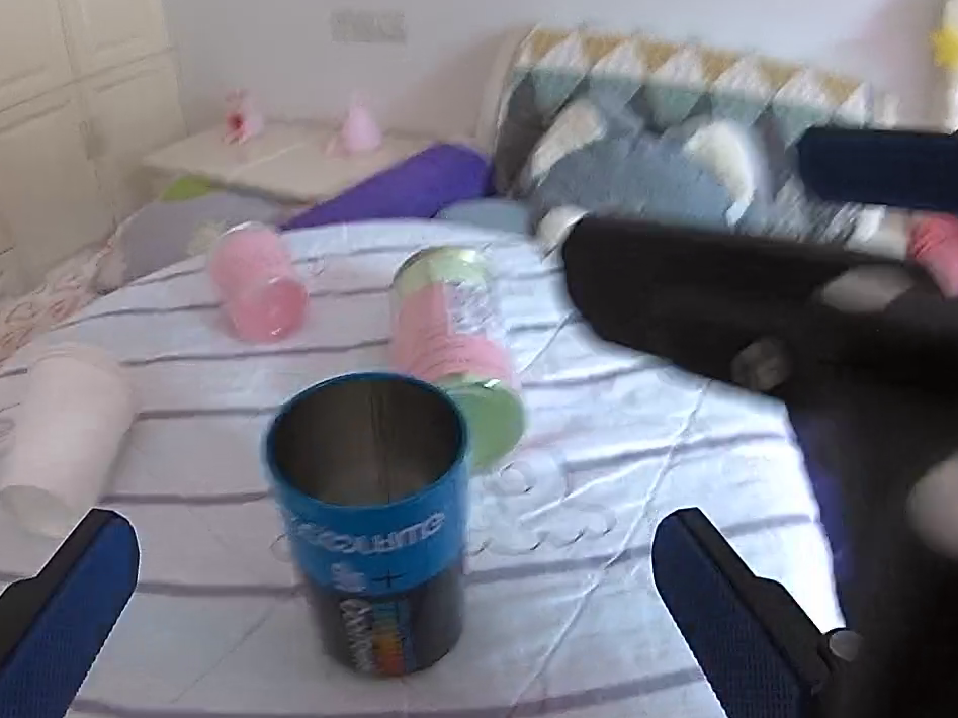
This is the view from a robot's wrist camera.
Operator: Is the blue cup located at (x=362, y=455) nearer the camera than the white cup located at (x=76, y=415), or is it the reverse?
Robot: blue cup
Operator: Please tell me the depth of the pink cup located at (x=266, y=300) as seen from the camera. Use inches. A rough figure will do.
Robot: 16
Operator: width of the pink cup located at (x=266, y=300) (inches)? A rough figure will do.
Robot: 2
